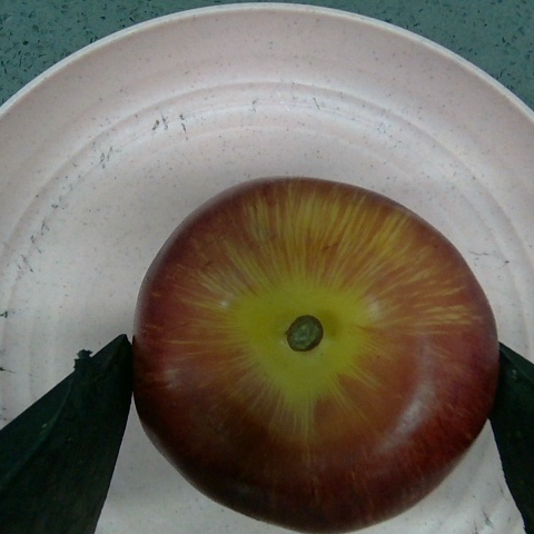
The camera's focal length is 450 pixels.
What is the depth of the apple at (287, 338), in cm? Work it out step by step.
Actual size ≈ 7.1 cm
Edges: (160, 250), (460, 458)
Size in pixels = √((460 - 160)² + (458 - 250)²) = 365 px
Depth = focal length × actual size / size in pixels = 450 × 7.1 / 365 = 8.8 cm
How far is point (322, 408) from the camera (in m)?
0.079
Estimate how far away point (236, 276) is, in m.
0.083
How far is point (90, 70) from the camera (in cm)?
14.5
